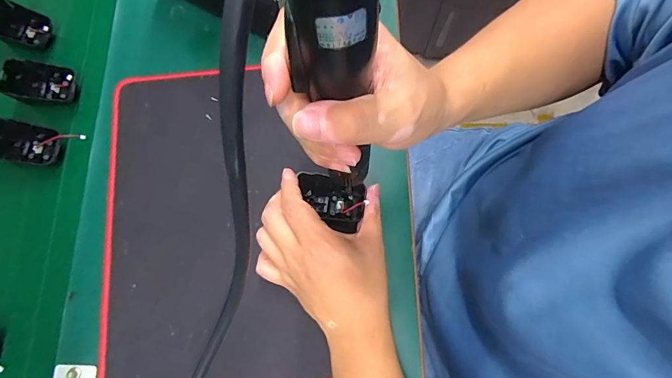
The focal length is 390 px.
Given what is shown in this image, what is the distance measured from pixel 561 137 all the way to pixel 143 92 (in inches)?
16.69

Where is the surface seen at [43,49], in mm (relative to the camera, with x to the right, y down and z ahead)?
(-347, -165, 457)

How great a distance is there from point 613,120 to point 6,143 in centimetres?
55.0

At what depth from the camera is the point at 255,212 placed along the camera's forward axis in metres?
0.406

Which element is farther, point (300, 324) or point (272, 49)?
point (300, 324)

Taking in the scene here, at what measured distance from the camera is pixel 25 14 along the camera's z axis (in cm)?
44.3

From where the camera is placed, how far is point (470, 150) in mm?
547

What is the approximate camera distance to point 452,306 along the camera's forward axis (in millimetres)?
408

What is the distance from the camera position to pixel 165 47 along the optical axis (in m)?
0.464

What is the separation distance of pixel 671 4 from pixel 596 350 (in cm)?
23.0

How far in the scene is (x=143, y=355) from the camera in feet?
1.179

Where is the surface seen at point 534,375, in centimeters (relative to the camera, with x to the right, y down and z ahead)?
(14.0, 13.1, 27.6)

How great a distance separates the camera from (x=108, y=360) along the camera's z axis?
0.358 m

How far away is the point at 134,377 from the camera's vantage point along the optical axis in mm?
354

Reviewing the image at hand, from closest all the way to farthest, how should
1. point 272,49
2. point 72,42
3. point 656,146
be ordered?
point 272,49
point 656,146
point 72,42

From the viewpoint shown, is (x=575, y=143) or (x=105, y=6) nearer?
(x=575, y=143)

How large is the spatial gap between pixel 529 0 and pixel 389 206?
28.8 centimetres

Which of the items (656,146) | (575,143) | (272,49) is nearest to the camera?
(272,49)

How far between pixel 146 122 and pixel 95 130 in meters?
0.057

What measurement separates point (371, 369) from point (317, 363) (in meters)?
0.073

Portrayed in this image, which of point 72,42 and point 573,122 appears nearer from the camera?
point 573,122

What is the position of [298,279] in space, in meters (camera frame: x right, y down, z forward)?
(-0.033, 0.080, 0.345)

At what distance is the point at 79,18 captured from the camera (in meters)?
0.478
